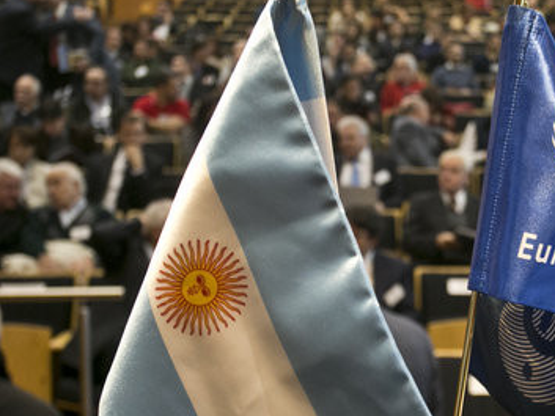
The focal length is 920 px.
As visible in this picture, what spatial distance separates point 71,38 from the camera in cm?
806

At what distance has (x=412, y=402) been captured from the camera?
2.71ft

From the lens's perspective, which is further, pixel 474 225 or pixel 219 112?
pixel 474 225

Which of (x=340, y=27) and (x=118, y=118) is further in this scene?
(x=340, y=27)

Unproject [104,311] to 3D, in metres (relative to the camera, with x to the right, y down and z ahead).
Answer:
(-0.71, 0.43, 3.91)

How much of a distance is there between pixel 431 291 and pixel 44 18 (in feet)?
17.1

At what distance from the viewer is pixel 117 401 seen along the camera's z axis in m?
0.87

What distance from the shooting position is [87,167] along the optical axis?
5.59 meters

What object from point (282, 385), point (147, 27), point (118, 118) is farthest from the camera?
point (147, 27)

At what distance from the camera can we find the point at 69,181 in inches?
188

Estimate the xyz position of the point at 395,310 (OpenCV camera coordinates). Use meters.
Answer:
(0.49, 0.42, 3.79)

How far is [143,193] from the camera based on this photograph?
17.7ft

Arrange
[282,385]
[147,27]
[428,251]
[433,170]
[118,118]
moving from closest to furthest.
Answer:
[282,385]
[428,251]
[433,170]
[118,118]
[147,27]

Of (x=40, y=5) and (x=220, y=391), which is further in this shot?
(x=40, y=5)

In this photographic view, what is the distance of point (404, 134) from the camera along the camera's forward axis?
20.9 ft

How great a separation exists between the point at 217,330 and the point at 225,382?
5 centimetres

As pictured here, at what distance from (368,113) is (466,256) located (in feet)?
9.83

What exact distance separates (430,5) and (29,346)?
45.7 feet

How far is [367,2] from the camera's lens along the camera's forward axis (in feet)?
53.2

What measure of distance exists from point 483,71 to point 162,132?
4.71 m

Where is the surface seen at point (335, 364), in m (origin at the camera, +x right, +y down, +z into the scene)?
(0.05, 0.15, 0.85)

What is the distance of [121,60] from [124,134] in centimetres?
516

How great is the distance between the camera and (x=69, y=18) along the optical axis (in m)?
8.22
